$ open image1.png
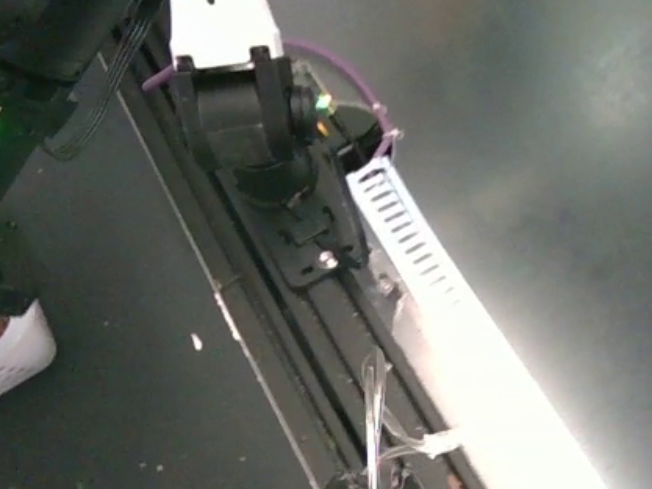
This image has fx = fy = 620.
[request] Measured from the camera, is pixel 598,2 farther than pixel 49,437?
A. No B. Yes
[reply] B. Yes
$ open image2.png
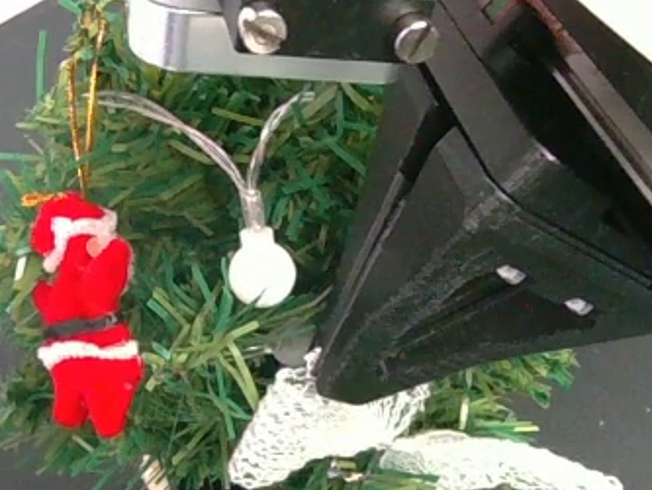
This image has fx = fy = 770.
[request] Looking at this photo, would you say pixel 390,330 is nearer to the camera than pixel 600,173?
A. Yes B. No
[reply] B. No
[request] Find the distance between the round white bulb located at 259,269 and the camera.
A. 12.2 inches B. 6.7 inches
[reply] B. 6.7 inches
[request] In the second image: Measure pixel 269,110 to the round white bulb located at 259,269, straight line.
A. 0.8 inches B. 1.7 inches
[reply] B. 1.7 inches
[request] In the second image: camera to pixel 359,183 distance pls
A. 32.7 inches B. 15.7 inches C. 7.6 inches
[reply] C. 7.6 inches
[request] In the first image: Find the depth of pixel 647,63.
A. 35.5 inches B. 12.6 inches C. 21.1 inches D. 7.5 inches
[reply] C. 21.1 inches
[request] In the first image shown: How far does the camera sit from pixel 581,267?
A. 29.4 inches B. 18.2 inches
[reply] B. 18.2 inches
